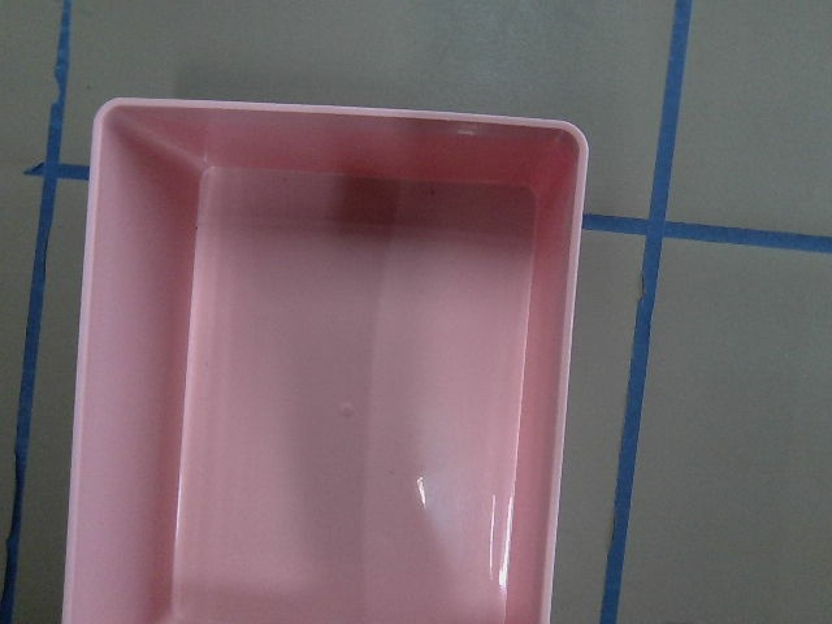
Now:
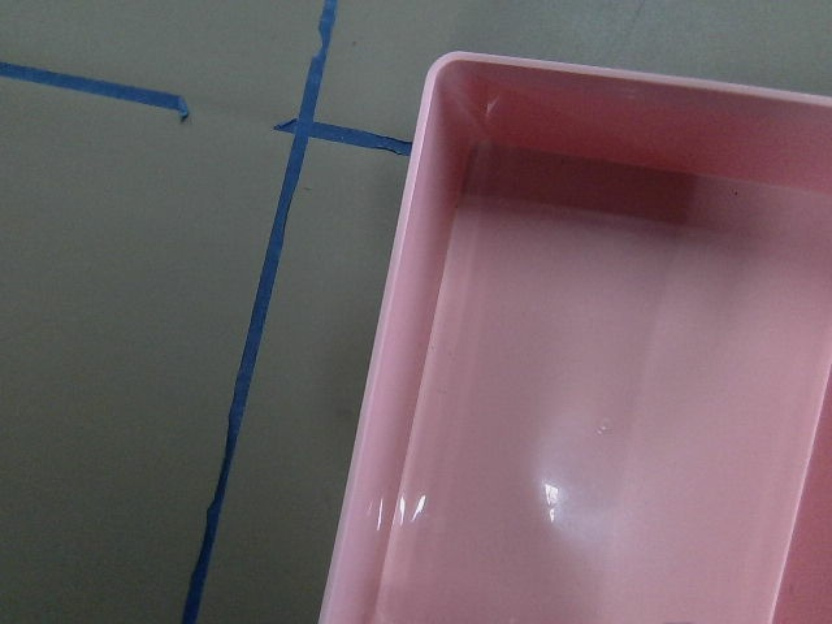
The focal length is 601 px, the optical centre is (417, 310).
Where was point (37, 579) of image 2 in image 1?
out of view
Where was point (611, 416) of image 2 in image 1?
[354, 399]
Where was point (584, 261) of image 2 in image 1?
[313, 265]
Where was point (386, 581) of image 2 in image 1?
[177, 579]
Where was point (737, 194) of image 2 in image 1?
[434, 191]
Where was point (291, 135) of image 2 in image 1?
[41, 178]
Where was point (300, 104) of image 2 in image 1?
[46, 149]
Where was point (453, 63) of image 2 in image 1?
[116, 108]
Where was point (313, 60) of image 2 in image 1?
[53, 107]
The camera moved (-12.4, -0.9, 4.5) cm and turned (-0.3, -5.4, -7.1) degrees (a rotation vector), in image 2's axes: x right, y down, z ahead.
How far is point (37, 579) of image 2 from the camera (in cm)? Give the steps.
Match in image 1: out of view, so can't triangulate
Depth by eye ≈ 42.0 cm
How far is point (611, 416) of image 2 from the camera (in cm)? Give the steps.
Match in image 1: (354, 399)
Lens distortion: small
Without the rotation = (354, 399) rotated by (0.3, 5.4, 7.1) degrees = (401, 390)
Shift in x = 401 - 611 = -210 px
Pixels from centre = 401 - 417 = -16 px
Depth = (focal length * move right - pixels from centre * move ahead) / shift = (601 * (-12.4) - (-16) * 4.5) / (-210) = (-7452.4 - (-72)) / (-210) = -7380.4 / (-210) = 35.1 cm
